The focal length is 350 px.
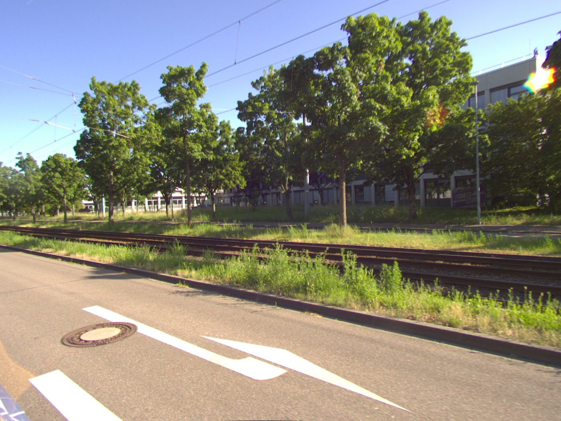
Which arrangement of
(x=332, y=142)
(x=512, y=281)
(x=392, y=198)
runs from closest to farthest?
(x=512, y=281) → (x=332, y=142) → (x=392, y=198)

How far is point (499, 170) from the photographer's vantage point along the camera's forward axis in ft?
90.7

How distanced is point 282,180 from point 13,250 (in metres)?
26.9

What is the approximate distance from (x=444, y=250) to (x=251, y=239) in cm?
886

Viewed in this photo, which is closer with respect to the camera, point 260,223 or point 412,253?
point 412,253

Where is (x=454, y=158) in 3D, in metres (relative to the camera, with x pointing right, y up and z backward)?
(12.50, 3.62, -25.71)

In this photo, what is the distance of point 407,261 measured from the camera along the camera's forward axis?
31.8 feet

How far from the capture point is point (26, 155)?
1778 inches

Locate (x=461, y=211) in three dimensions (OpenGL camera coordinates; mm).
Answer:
(16793, -117, -33249)

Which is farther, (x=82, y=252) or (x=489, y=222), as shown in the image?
(x=489, y=222)

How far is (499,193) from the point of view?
103 ft

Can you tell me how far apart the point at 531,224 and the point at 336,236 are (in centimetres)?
1341

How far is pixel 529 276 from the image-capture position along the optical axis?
793 cm

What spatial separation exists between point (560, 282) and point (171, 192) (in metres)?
41.8

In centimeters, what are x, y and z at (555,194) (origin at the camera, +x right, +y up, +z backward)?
(2081, 118, -2739)

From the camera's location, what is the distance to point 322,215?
35.8 metres

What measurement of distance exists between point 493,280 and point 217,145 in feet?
62.9

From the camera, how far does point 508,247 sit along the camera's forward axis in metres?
11.0

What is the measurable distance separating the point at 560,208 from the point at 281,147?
22716 mm

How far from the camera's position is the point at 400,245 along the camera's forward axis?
41.9ft

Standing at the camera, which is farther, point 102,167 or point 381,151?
point 102,167

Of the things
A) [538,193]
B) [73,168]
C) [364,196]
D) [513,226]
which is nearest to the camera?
[513,226]

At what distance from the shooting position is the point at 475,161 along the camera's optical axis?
25.9 meters
